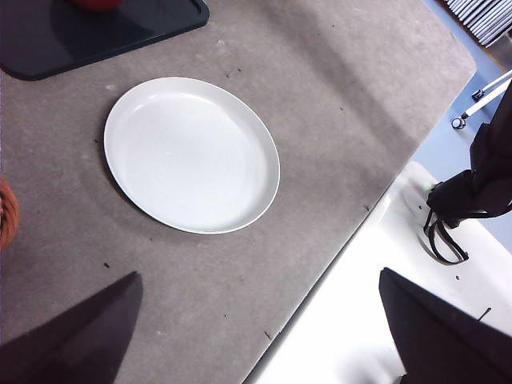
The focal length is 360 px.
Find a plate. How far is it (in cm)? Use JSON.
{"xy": [190, 154], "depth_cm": 39.3}
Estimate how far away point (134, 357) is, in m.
0.291
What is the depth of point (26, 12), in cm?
37.4
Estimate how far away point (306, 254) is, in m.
0.408
